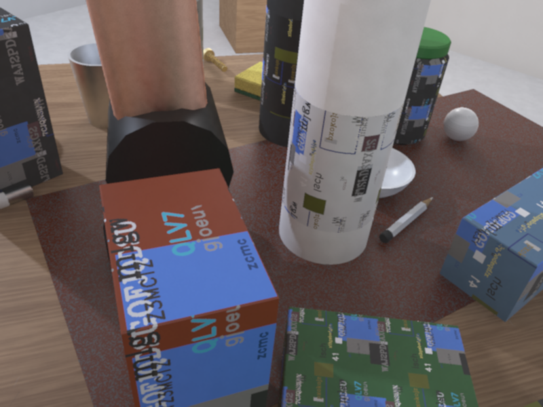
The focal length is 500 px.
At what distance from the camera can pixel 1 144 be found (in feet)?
1.557

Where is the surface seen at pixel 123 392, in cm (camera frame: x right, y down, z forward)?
(-10.4, 13.3, 35.1)

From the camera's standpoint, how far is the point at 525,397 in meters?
0.372

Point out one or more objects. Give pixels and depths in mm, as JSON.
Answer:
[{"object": "ball", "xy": [461, 124], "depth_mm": 631}, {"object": "box", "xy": [189, 292], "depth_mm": 209}, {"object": "bolt", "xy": [213, 60], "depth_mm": 776}, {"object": "battery", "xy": [15, 195], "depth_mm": 491}]

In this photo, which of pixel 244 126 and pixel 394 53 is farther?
pixel 244 126

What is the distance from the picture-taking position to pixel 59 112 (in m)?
0.643

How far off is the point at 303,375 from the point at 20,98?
362 mm

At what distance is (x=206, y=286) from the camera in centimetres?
21.2

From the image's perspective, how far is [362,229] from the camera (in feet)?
1.477

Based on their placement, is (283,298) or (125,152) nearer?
(125,152)

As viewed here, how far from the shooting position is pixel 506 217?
1.399 ft

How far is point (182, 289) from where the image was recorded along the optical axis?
0.689 feet

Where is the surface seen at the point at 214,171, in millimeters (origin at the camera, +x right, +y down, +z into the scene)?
(-32, -18, 278)

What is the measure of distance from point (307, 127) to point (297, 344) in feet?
0.540

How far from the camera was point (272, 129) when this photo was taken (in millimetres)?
611

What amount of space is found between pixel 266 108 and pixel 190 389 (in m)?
0.425

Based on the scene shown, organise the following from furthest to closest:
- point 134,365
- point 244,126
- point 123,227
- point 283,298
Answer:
1. point 244,126
2. point 283,298
3. point 123,227
4. point 134,365

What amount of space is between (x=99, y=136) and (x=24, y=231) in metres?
0.175
